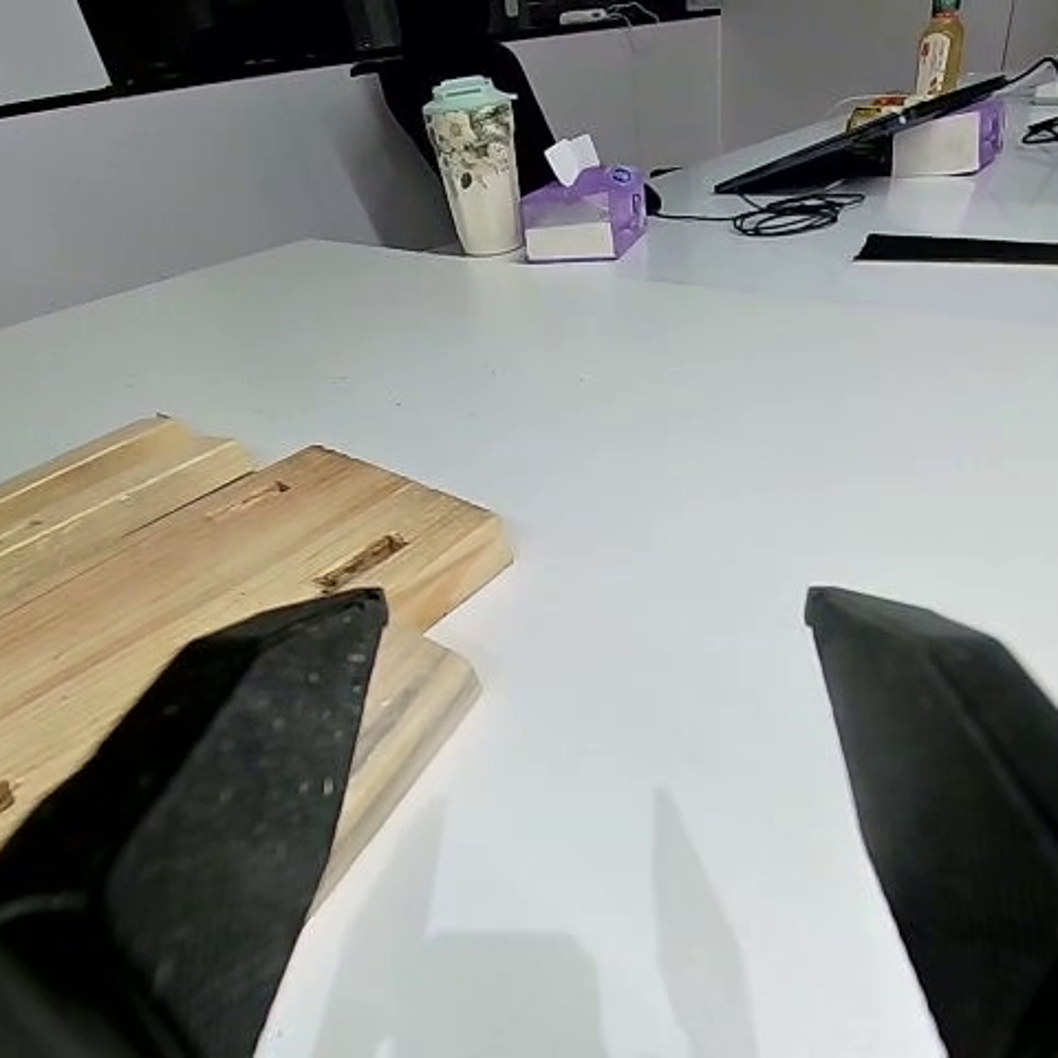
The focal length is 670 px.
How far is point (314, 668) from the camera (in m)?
0.08
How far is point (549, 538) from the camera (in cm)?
28.7
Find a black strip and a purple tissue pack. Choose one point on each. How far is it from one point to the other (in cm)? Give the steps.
Black strip: pixel (884, 247), depth ≈ 56.5 cm
Purple tissue pack: pixel (596, 219), depth ≈ 63.2 cm
Offset in the image plane ≈ 25.2 cm
Depth offset = 63.2 − 56.5 = 6.7 cm
Distance = √(offset in the image plane² + depth offset²) = √(25.2² + 6.7²) = 26.1 cm
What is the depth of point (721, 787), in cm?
18.2
